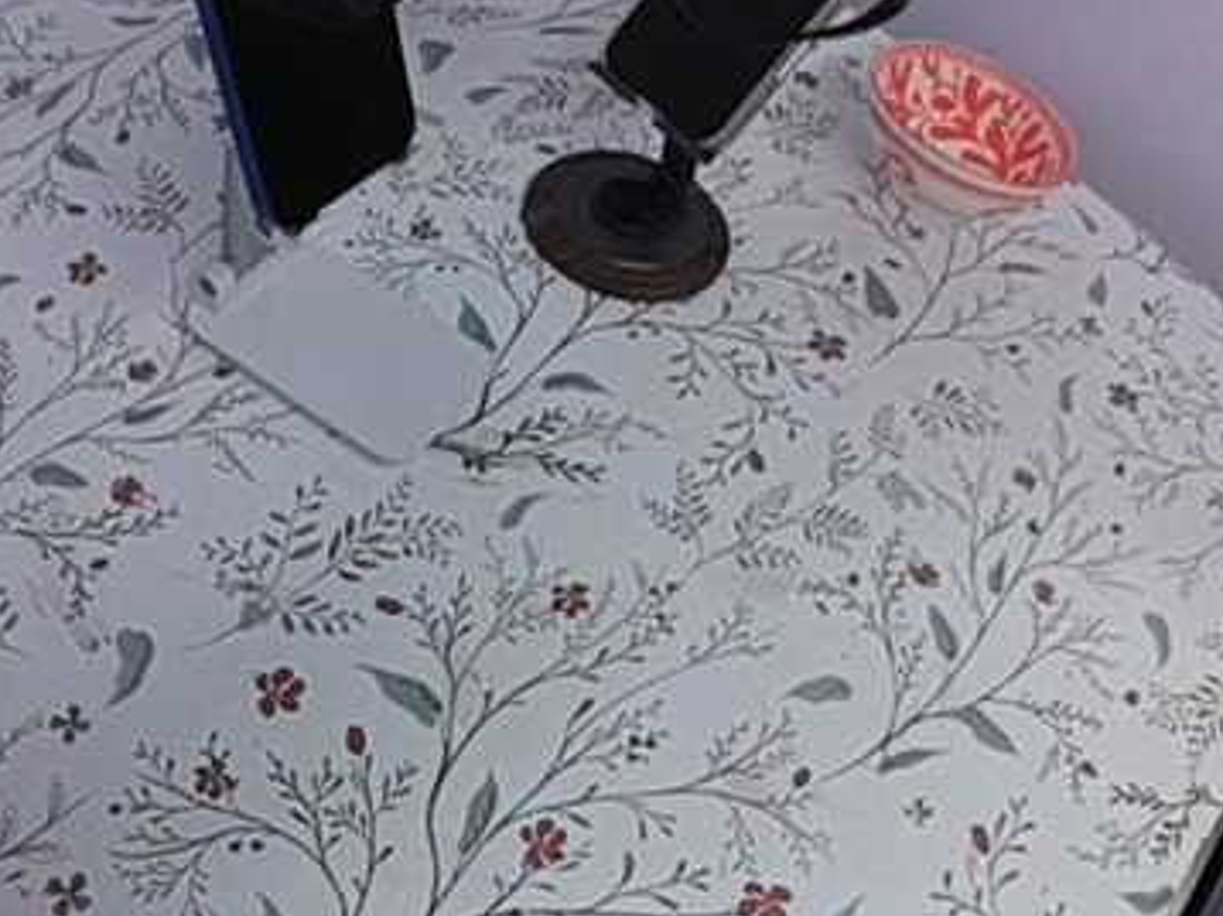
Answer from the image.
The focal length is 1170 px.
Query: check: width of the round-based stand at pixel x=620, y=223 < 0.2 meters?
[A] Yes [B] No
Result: [A] Yes
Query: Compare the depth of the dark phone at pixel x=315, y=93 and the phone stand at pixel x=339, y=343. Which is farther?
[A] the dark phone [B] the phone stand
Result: [B] the phone stand
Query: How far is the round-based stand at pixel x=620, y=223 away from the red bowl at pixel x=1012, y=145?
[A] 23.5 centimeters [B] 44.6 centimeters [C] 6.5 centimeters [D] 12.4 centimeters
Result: [A] 23.5 centimeters
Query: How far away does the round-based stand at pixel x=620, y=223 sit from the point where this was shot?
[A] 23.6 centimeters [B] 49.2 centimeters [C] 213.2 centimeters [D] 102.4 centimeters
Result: [B] 49.2 centimeters
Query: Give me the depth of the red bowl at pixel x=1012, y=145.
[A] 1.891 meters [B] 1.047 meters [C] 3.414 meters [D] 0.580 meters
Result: [D] 0.580 meters
